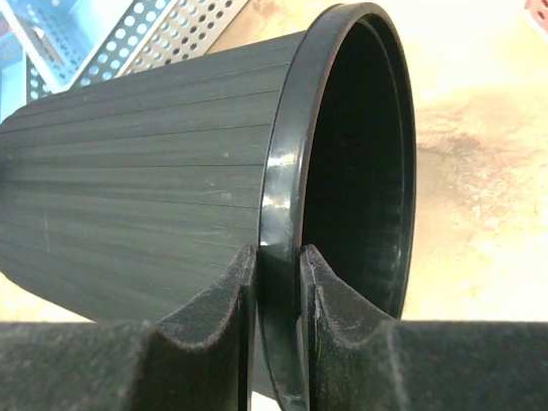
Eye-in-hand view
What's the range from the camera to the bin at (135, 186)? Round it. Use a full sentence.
Seen from the camera, the bin at (135, 186) lies at a depth of 20 cm.
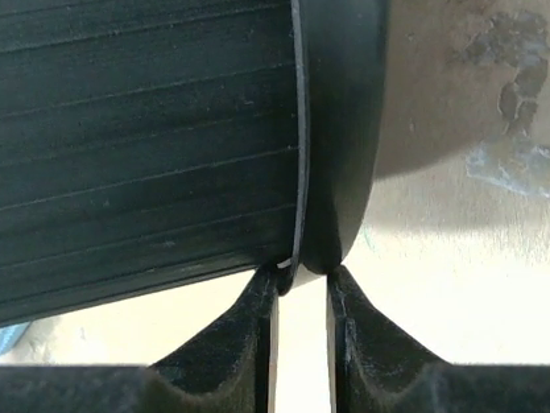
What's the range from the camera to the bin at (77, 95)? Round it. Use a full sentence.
Seen from the camera, the bin at (77, 95) lies at a depth of 11 cm.
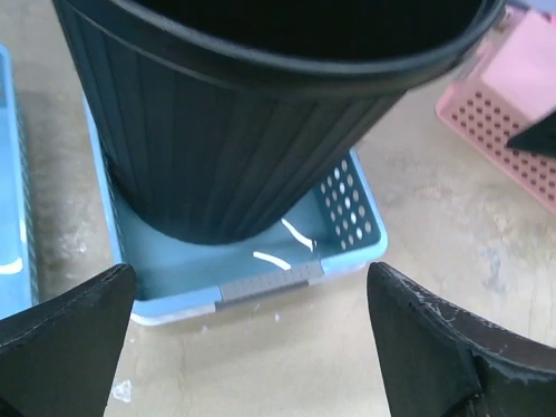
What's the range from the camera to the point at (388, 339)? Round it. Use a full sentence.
Seen from the camera, the point at (388, 339) lies at a depth of 12 cm.
